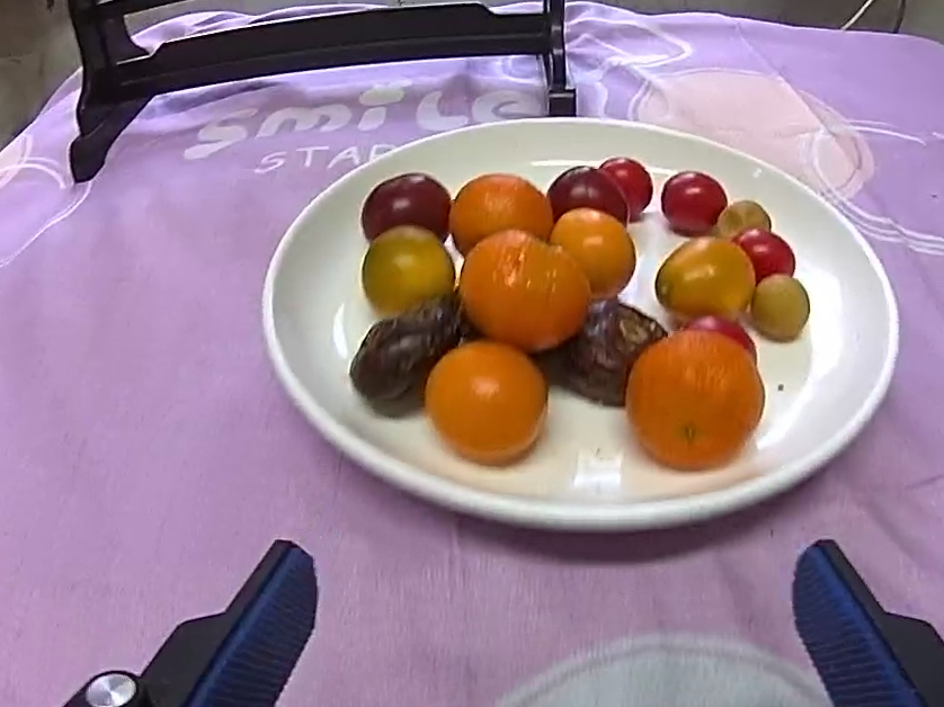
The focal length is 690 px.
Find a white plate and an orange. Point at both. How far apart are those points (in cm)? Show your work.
White plate: at (585, 474), depth ≈ 22.7 cm
Orange: at (691, 387), depth ≈ 20.6 cm
Offset across the image ≈ 4.2 cm
Depth offset = 22.7 - 20.6 = 2.1 cm
Total distance = √(offset across the image² + depth offset²) = √(4.2² + 2.1²) = 4.7 cm
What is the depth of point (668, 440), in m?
0.21
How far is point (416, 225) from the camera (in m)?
0.28
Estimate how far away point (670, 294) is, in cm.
26.2
